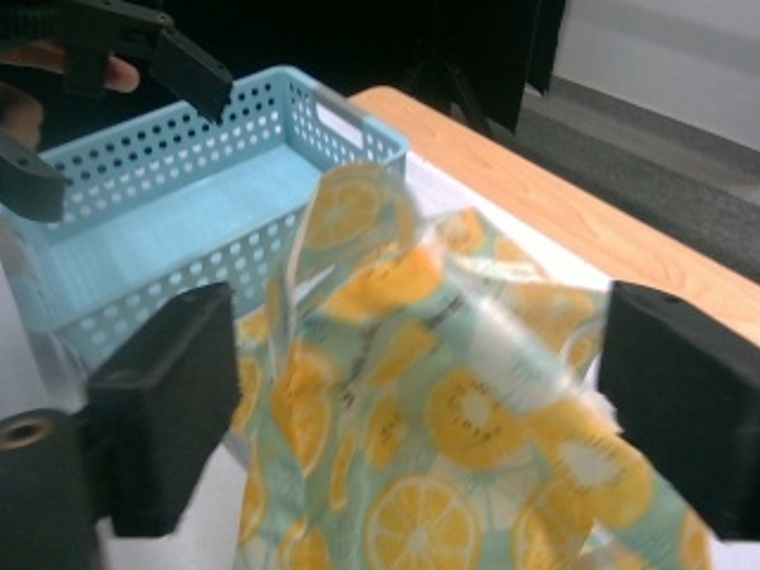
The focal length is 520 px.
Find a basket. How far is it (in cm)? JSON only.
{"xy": [214, 203], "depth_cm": 50.8}
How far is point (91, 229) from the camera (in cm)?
49.5
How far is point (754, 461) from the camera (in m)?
0.066
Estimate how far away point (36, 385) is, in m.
0.378
